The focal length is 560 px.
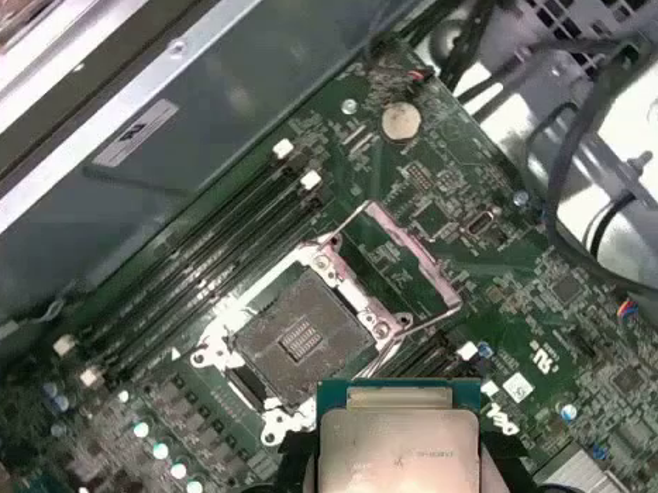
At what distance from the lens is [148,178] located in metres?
0.23

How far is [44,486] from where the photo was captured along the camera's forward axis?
0.997ft

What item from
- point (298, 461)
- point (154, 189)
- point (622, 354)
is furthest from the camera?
point (622, 354)

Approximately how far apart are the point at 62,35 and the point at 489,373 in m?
0.30

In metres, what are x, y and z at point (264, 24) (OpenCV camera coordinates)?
(-0.019, -0.065, 0.165)

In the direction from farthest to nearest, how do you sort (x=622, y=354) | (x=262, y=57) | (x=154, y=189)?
1. (x=622, y=354)
2. (x=154, y=189)
3. (x=262, y=57)

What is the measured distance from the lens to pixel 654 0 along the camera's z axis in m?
0.20

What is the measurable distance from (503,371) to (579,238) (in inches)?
3.32

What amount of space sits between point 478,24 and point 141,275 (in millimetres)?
222

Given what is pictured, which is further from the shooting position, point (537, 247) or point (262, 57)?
point (537, 247)

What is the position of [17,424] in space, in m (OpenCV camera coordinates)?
(-0.167, 0.096, 0.309)

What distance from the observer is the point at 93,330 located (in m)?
0.30

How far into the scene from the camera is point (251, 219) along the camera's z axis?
294mm

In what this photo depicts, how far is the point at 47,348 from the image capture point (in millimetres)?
307

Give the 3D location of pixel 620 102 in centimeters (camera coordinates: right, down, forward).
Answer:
(11.0, -5.5, 20.1)

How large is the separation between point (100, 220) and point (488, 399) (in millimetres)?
207

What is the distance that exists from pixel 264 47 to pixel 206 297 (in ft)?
0.49

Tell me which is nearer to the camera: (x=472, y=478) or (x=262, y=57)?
(x=472, y=478)

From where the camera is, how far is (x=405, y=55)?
0.944 ft

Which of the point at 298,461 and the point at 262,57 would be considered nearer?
the point at 298,461

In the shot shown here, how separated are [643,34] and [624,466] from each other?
219 mm

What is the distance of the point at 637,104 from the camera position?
0.20 m

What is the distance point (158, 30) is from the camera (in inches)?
5.67
